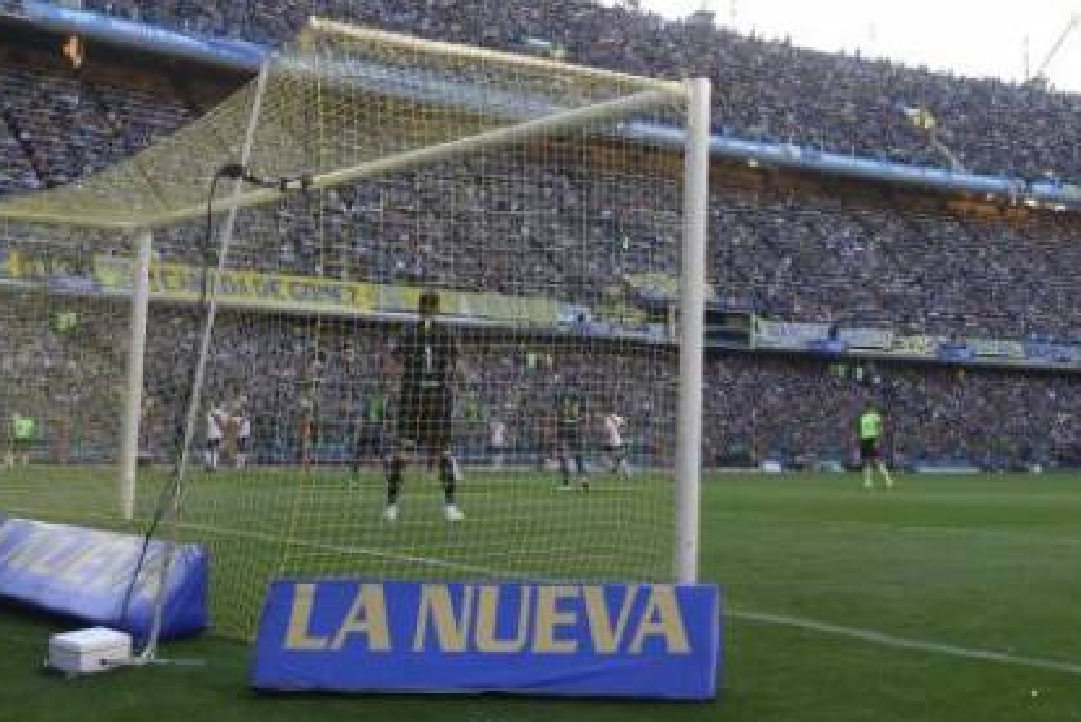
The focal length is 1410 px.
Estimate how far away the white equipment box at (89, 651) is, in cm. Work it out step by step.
Edges: (46, 657), (133, 644)
Real size ≈ 42.1 cm
Size in the image = √((133 - 46)² + (657 - 644)²) = 88 px
Depth = focal length × real size / size in the image = 1410 × 42.1 / 88 = 674.6 cm
